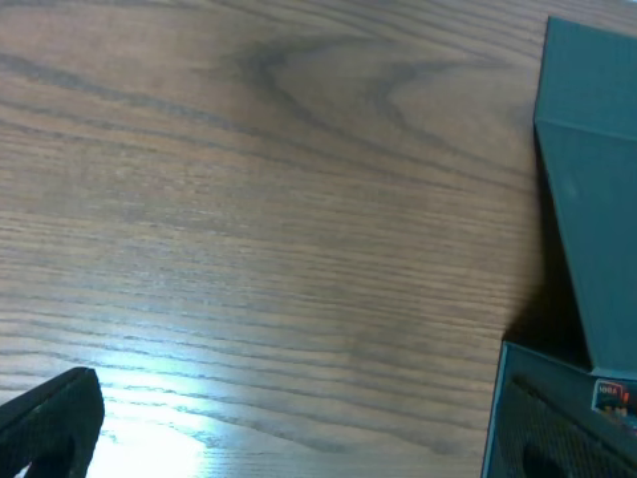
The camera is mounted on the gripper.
1. How should I move — left/right, up/down — so the gripper aims at the lid near <628, 90>?
255mm to the right and 31mm up
2. distance camera the lid near <628, 90>
328mm
